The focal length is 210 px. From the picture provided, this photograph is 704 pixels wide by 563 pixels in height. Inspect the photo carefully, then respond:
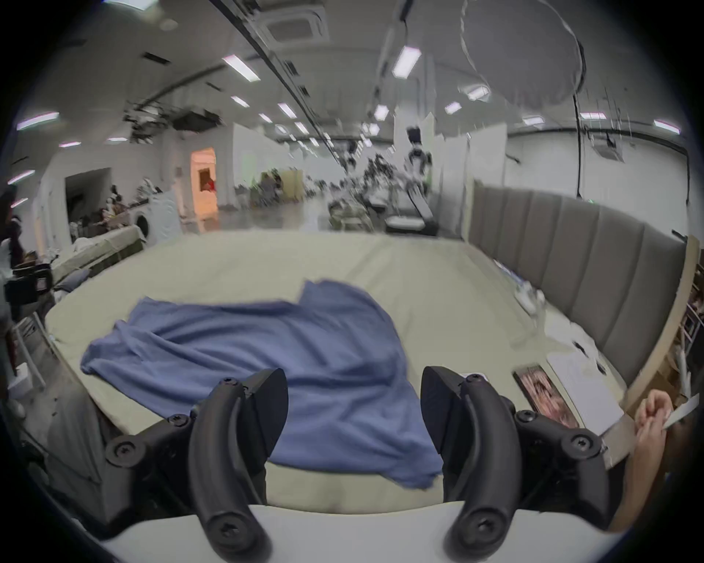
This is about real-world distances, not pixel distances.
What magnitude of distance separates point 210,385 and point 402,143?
658.4 cm

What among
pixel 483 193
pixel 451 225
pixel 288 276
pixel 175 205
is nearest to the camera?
pixel 288 276

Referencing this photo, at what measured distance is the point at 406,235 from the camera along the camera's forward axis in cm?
250.7

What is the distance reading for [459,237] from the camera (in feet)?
10.439

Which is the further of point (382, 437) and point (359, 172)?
point (359, 172)

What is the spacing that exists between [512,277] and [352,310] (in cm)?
67.3

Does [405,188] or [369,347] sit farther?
[405,188]

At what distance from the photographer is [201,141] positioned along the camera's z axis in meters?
5.086

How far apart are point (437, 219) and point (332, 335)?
14.464 ft

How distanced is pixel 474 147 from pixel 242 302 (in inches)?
139.56

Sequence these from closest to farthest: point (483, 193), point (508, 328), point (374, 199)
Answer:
point (508, 328) → point (483, 193) → point (374, 199)

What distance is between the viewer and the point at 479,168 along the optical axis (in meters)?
2.364

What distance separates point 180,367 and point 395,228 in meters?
2.525

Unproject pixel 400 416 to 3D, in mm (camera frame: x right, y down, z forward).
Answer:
(59, 164, 215)

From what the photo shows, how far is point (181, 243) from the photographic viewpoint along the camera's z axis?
93.5 cm

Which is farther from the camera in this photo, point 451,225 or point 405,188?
point 451,225

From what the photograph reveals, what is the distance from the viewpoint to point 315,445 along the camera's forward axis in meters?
0.186

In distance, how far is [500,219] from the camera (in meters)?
0.774

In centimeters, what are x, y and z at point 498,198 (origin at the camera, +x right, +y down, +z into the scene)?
(68.7, -39.1, 77.5)

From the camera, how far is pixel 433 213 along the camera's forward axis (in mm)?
4247

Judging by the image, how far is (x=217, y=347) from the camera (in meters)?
0.296

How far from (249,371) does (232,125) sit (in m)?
8.275

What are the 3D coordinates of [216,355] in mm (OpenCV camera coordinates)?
(-222, 122, 284)
